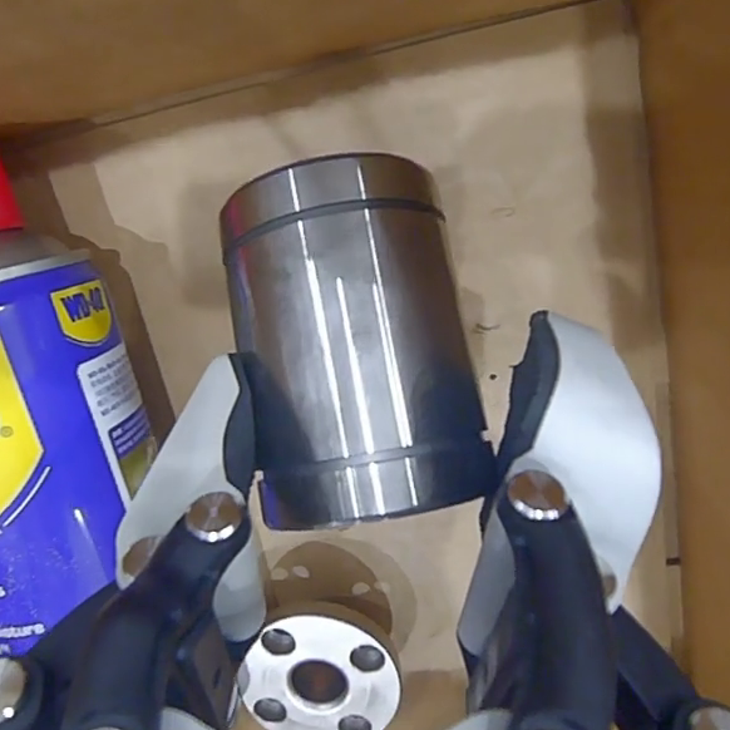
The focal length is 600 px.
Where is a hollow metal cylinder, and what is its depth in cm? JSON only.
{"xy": [343, 291], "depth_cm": 10.8}
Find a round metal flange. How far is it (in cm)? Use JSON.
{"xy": [320, 682], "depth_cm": 20.4}
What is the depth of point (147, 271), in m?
0.190
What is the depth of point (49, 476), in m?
0.148
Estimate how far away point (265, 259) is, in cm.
11.1
